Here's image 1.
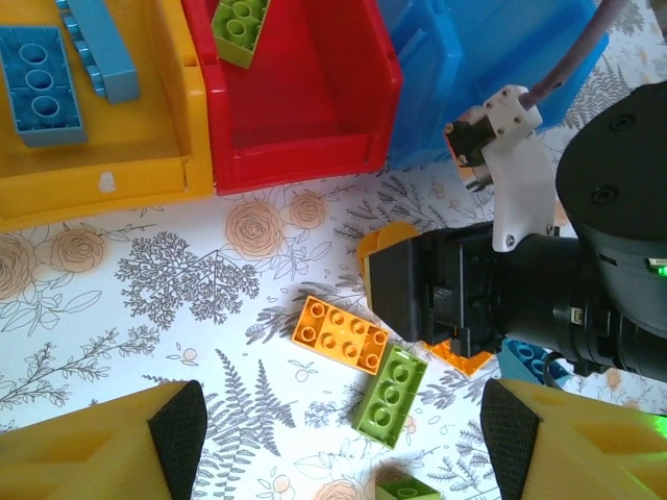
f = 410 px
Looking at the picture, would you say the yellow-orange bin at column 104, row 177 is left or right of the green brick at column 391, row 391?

left

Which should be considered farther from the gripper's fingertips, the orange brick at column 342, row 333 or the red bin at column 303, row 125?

red bin

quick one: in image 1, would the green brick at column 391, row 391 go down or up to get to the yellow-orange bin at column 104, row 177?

up

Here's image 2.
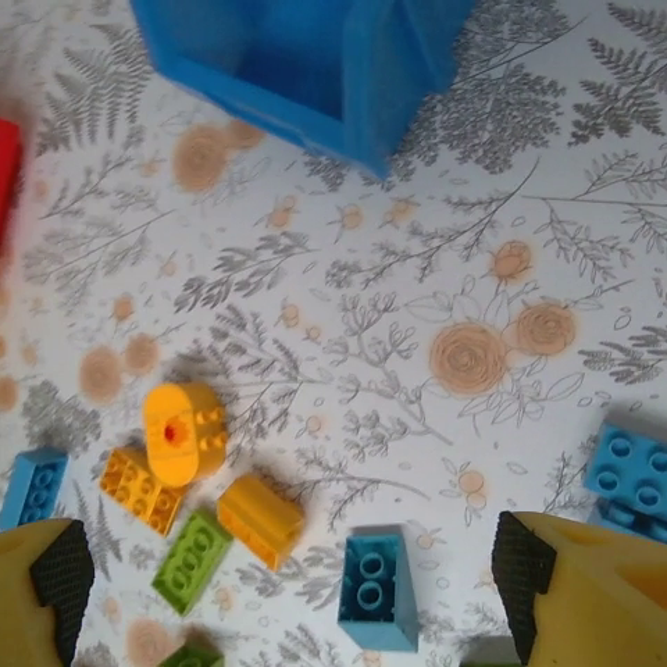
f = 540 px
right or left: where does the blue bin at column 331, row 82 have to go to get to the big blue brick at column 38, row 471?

left

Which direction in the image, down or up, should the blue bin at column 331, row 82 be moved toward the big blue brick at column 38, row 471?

down

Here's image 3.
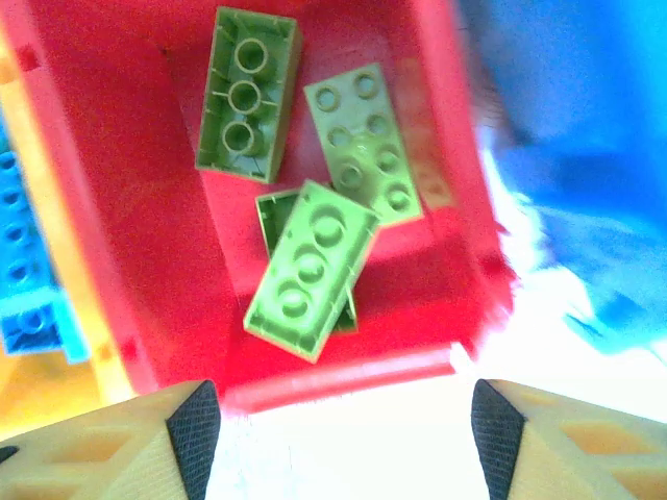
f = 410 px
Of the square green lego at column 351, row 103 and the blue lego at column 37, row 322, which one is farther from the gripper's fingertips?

blue lego

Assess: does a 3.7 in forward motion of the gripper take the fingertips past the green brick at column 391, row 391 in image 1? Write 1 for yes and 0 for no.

0

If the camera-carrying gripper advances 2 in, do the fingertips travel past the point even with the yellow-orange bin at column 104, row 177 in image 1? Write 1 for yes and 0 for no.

0

